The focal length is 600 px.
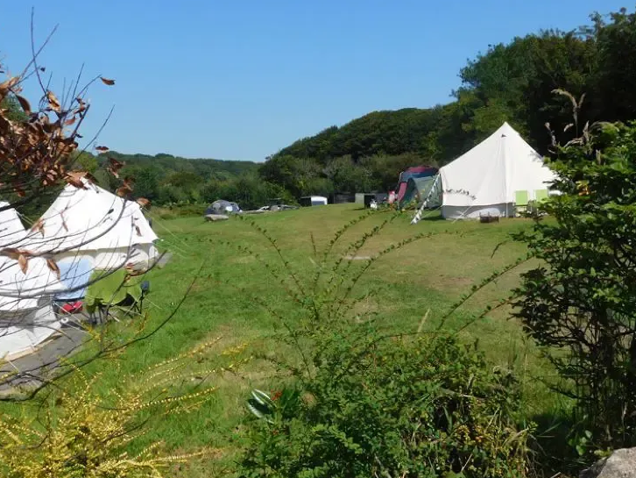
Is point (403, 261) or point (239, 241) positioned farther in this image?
point (239, 241)

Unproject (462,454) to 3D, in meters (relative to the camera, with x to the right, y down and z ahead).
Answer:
(0.79, 1.18, 3.35)

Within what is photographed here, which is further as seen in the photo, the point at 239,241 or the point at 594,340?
the point at 239,241

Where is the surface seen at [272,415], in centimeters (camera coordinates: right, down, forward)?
(-25, 94, 323)

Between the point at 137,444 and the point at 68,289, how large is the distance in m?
2.48

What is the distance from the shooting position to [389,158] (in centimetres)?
6981

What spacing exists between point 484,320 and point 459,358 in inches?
166

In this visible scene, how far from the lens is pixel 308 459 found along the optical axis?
258 centimetres

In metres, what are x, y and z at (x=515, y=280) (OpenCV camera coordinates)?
(3.18, 0.66, 9.78)

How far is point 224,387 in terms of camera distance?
5.78 m

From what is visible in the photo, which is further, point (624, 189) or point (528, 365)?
point (528, 365)

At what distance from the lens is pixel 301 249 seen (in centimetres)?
1786

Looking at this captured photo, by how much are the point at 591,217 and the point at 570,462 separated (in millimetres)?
1378

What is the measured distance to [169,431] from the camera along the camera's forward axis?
4827 millimetres

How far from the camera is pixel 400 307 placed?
29.1ft

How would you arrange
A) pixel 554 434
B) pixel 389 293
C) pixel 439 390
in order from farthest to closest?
1. pixel 389 293
2. pixel 554 434
3. pixel 439 390

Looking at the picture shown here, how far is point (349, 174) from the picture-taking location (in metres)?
64.1

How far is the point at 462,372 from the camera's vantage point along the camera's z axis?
3366mm

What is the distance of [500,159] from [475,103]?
82.4 ft

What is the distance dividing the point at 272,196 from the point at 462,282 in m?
51.5

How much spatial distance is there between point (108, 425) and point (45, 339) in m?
6.55

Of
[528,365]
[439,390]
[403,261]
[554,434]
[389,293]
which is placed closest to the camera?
[439,390]

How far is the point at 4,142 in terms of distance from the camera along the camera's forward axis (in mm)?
2422
